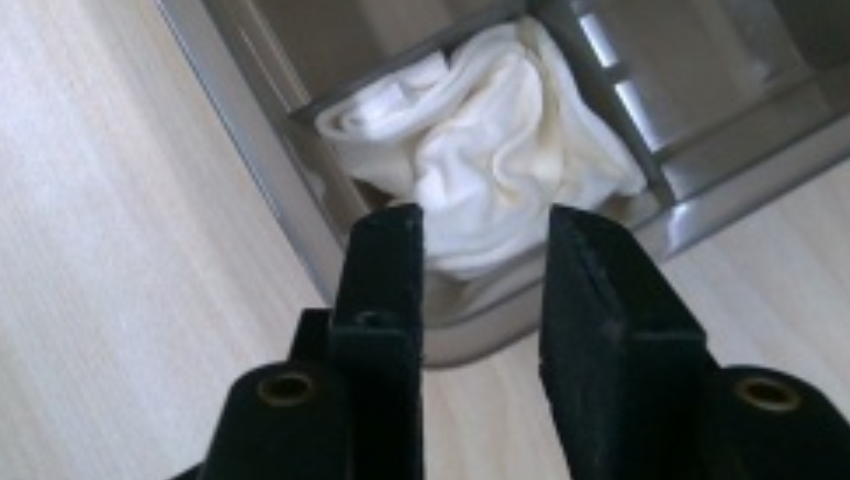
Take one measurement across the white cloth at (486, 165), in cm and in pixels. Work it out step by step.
True span ~ 5.5 cm
Opposite edges: (431, 57), (528, 247)
Span in pixels = sqrt((528 - 431)**2 + (247 - 57)**2) = 213 px
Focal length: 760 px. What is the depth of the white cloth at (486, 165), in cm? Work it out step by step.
Distance from the camera = focal length * true span / span in pixels = 760 * 5.5 / 213 = 19.6 cm
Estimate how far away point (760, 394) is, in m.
0.070
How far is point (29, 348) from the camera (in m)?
0.232
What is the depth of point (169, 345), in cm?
23.3
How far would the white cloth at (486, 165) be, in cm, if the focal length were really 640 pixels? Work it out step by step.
Distance from the camera = focal length * true span / span in pixels = 640 * 5.5 / 213 = 16.5 cm
